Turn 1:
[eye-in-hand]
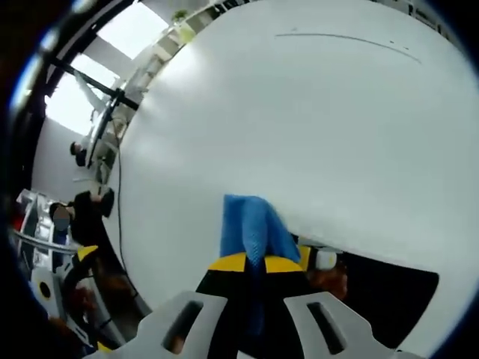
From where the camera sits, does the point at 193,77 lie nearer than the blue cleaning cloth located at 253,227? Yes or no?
no
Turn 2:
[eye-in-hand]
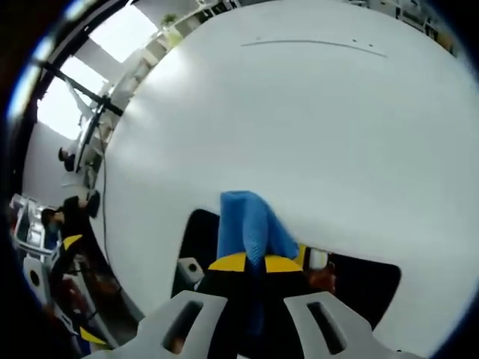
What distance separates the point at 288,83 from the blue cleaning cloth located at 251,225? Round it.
The distance is about 0.18 m.
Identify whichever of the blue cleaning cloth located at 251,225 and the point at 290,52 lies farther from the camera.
The point at 290,52 is farther.
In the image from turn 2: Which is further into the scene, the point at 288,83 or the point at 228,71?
My answer is the point at 228,71.
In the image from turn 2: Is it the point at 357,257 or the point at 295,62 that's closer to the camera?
It looks like the point at 357,257 is nearer.
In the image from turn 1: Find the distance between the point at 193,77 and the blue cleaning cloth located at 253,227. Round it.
It's about 0.34 m.
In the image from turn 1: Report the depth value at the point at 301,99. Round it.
I'd estimate 0.16 m.
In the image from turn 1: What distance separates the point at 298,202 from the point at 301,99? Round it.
About 0.12 m.
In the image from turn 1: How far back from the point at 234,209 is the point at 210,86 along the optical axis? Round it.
The point at 210,86 is farther by 0.11 m.
